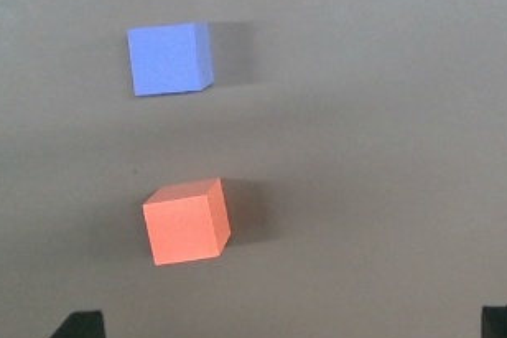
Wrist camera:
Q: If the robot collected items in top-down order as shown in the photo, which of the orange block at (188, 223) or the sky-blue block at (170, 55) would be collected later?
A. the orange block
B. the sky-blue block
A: A
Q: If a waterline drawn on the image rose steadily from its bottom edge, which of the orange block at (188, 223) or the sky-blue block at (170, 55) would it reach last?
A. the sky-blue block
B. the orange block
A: A
